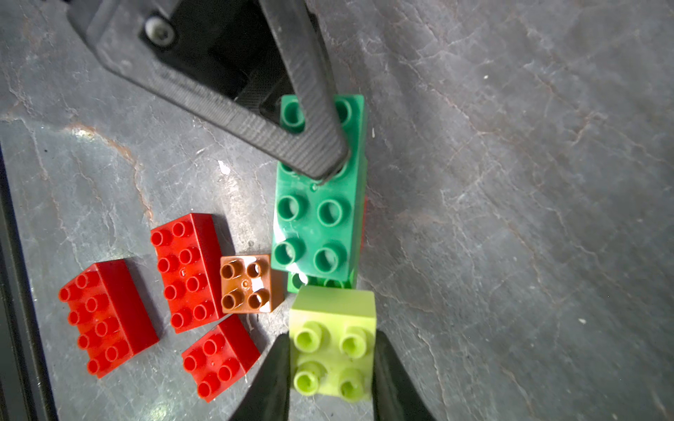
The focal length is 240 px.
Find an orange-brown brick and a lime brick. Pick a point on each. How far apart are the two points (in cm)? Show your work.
Orange-brown brick: at (253, 288), depth: about 14.0 cm
Lime brick: at (333, 316), depth: about 8.3 cm
Offset in the image plane: about 4.7 cm
Depth offset = 14.0 - 8.3 = 5.7 cm
Total distance = sqrt(offset in the image plane^2 + depth offset^2) = sqrt(4.7^2 + 5.7^2) = 7.4 cm
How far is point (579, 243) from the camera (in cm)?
12.9
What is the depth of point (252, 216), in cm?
16.2
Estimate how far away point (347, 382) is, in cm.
8.6
